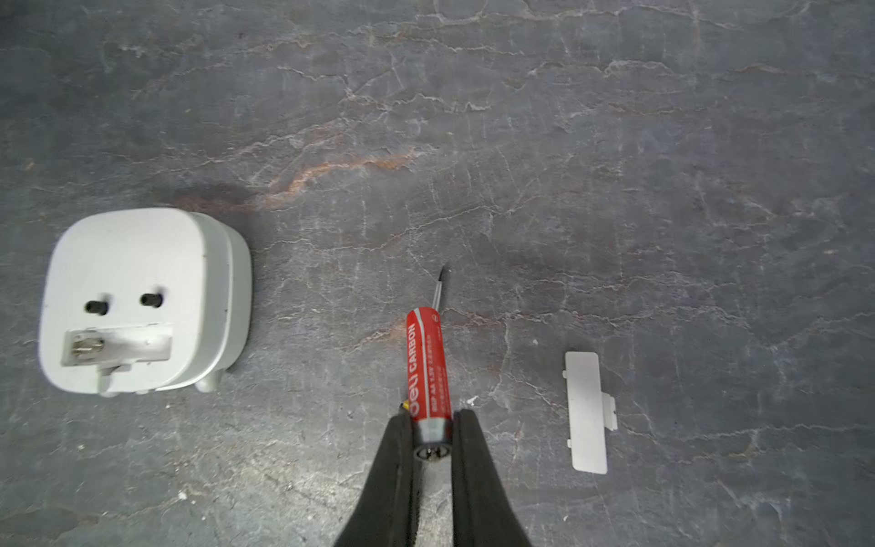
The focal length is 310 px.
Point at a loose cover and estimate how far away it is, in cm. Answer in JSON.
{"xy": [586, 411], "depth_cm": 16.8}
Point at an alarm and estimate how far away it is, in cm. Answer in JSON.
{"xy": [137, 283], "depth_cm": 15.9}
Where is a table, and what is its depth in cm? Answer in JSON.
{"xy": [616, 142], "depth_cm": 19.4}
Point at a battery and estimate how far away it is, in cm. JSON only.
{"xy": [427, 365], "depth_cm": 10.1}
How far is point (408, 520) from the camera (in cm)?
7.8
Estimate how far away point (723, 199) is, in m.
0.18
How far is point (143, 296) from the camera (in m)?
0.15
